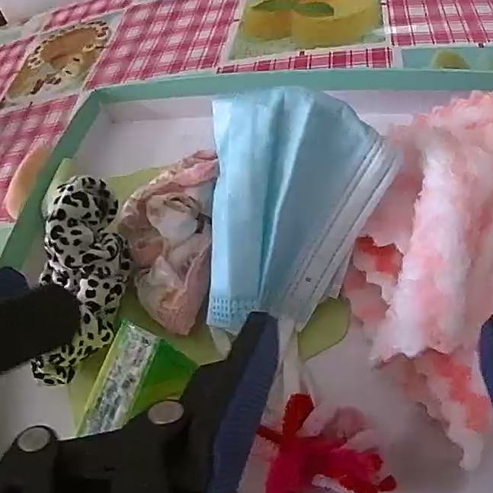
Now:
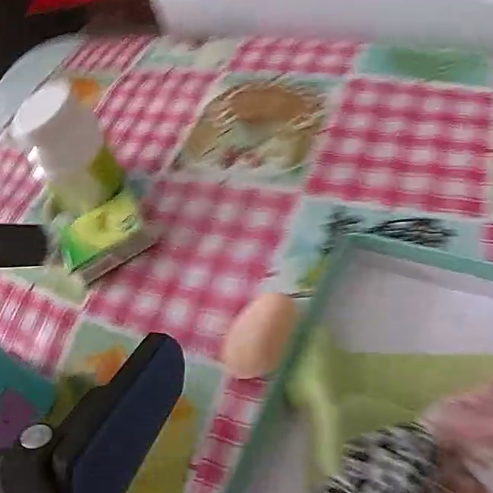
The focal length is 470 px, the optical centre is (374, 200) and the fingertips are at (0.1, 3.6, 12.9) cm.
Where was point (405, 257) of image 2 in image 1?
[138, 98]
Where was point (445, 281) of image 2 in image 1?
[172, 111]
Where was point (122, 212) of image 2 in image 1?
out of view
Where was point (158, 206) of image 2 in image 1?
out of view
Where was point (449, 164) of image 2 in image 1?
[197, 39]
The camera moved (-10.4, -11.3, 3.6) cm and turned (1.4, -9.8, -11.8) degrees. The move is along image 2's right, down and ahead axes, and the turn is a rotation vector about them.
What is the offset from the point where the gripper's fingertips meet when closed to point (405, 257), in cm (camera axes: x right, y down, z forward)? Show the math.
Same point in image 1: (138, 98)
Lens distortion: too large to triangulate
Estimated depth ≈ 25.2 cm
Right of the camera = (x - centre x) * depth / focal length = (405 - 374) * 25.2 / 470 = 1.7 cm
Down from the camera = (y - centre y) * depth / focal length = (257 - 200) * 25.2 / 470 = 3.1 cm
From the fingertips = (right, down, depth) - fingertips = (1.7, 3.1, 25.2) - (0.1, 3.6, 12.9) = (1.6, -0.5, 12.3) cm
Between the fingers? no
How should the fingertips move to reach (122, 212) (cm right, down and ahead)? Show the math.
Same point in image 1: out of view, so can't triangulate
Estimated depth ≈ 28.7 cm
Right of the camera ≈ -17.2 cm
Down from the camera ≈ 0.8 cm
From the fingertips = (right, down, depth) - fingertips = (-17.2, 0.8, 28.7) - (0.1, 3.6, 12.9) = (-17.3, -2.8, 15.8) cm
Between the fingers? no
